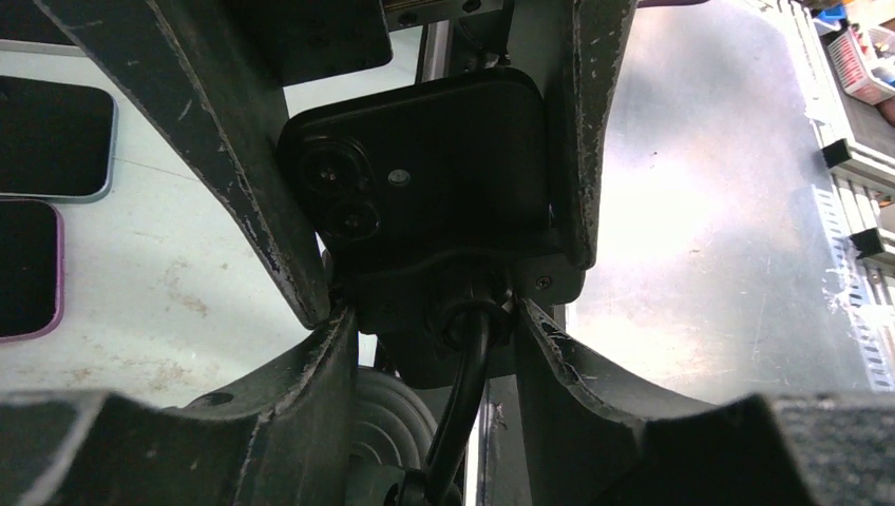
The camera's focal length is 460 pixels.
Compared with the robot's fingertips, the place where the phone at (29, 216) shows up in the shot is higher.
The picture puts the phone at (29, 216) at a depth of 0.225 metres.
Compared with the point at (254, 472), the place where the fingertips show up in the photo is higher.
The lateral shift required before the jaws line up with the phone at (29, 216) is 0.208 metres to the left.
